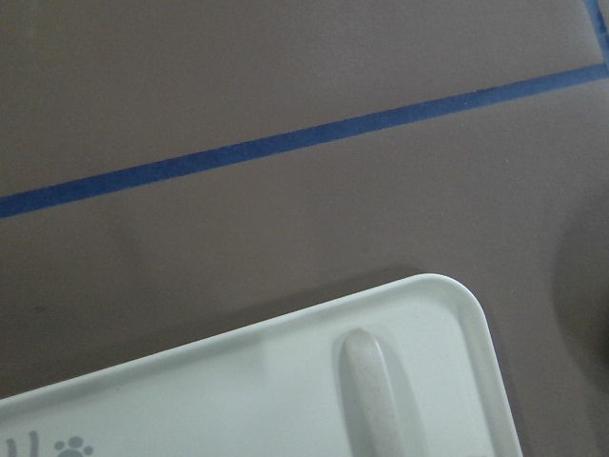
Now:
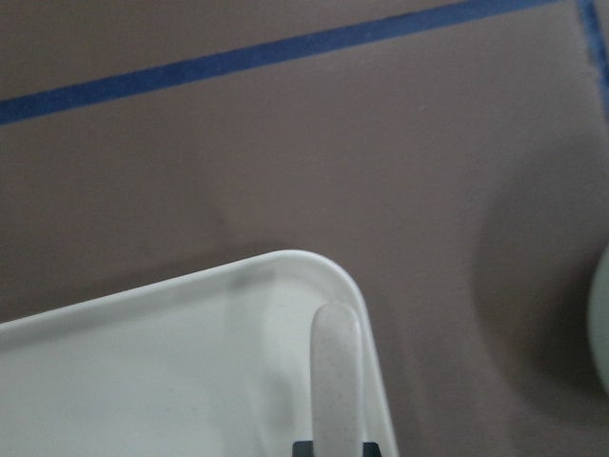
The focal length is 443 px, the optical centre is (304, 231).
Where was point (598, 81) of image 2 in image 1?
out of view
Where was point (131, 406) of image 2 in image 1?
[329, 393]
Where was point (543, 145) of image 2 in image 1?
out of view
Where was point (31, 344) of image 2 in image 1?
[249, 343]
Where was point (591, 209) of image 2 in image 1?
out of view
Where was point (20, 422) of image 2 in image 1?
[242, 409]
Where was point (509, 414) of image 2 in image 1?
out of view
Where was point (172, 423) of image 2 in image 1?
[361, 406]
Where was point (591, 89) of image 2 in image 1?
out of view
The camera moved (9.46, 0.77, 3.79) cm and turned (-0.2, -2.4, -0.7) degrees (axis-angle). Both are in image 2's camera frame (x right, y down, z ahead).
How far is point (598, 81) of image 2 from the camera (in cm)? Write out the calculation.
Match in image 1: out of view, so can't triangulate
Depth ≈ 23.6 cm
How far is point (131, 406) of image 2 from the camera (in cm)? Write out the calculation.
Match in image 1: (329, 393)
Lens distortion: small
With the camera's turn undone = (329, 393) rotated by (0.2, 2.4, 0.7) degrees = (346, 392)
Shift in x = 346 - 131 = 215 px
Pixels from centre = 346 - 304 = 42 px
Depth = (focal length · move right - pixels from centre · move ahead) / shift = (443 · 9.46 - 42 · 3.79) / 215 = (4190.78 - 159.18) / 215 = 4031.6 / 215 = 18.8 cm
